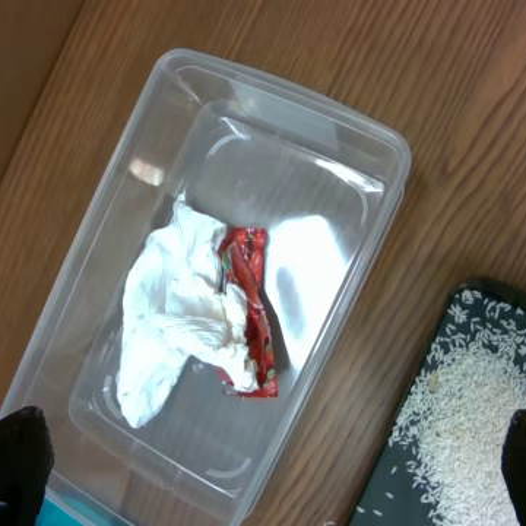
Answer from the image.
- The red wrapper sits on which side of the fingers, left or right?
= left
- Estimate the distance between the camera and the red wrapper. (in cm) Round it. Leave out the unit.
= 39
